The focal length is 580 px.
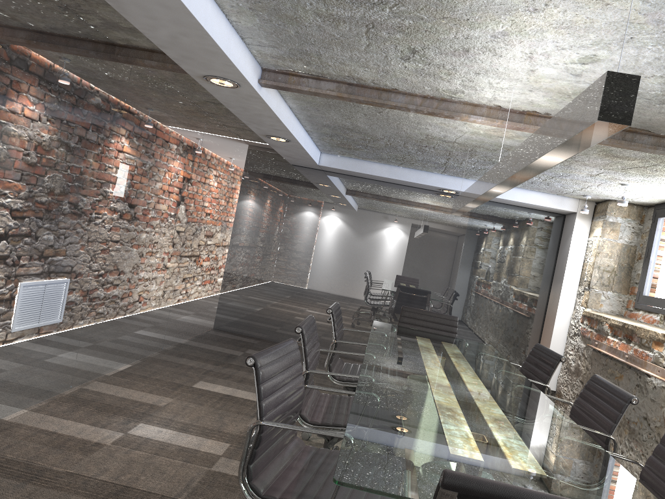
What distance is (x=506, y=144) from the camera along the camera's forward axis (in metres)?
4.03

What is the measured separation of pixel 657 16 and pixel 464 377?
177 cm

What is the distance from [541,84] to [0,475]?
2.95 meters

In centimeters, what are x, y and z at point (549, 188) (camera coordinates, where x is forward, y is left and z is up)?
(552, -208, 59)

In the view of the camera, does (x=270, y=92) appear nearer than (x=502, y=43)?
No

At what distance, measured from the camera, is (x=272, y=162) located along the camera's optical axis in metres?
6.57

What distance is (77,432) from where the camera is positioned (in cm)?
304

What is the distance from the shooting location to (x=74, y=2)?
111 inches

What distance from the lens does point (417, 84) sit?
304cm

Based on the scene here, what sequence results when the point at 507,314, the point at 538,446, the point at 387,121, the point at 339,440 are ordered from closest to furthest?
the point at 538,446, the point at 339,440, the point at 387,121, the point at 507,314

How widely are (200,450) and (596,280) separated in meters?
4.08

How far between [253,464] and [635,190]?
422cm

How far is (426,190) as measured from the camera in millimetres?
6387

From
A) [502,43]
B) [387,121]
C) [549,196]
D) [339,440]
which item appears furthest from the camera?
[549,196]

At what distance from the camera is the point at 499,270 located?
6276mm

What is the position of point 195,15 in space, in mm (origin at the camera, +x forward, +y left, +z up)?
(2272, 539, 921)

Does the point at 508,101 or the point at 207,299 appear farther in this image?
the point at 207,299

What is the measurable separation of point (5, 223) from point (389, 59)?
6.54ft

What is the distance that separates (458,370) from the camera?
303 centimetres

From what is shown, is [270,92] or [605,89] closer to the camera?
[605,89]

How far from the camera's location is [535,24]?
6.75 ft

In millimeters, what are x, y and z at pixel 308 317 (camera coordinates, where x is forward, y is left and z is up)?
(3008, 127, -354)

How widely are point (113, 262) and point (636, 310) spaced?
4.51m
